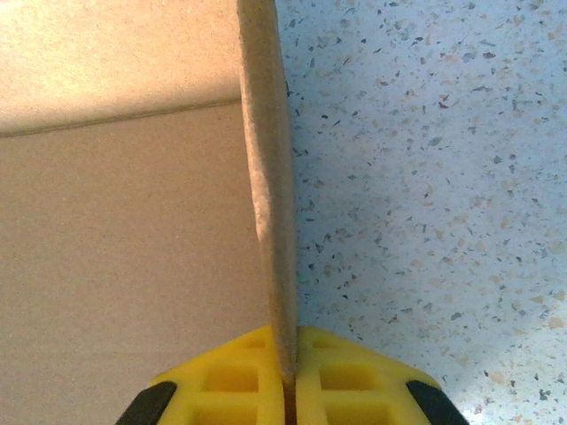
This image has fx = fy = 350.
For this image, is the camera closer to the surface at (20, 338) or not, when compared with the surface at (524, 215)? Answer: Nope.
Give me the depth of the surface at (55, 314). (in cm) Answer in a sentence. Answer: From the lens, the surface at (55, 314) is about 13.4 centimeters away.
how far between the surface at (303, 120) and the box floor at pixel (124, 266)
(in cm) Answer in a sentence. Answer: Measured point to point, the surface at (303, 120) and the box floor at pixel (124, 266) are 8.6 centimeters apart.
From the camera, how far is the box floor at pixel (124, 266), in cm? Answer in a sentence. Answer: The box floor at pixel (124, 266) sits 13.0 centimeters from the camera.
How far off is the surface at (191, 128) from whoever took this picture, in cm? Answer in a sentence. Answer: The estimated depth of the surface at (191, 128) from the camera is 12.6 centimeters.
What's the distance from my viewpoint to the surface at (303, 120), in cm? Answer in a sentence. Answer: The surface at (303, 120) appears at a camera distance of 12.6 centimeters.
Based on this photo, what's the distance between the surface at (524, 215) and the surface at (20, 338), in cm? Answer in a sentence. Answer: The surface at (524, 215) and the surface at (20, 338) are 19.1 centimeters apart.
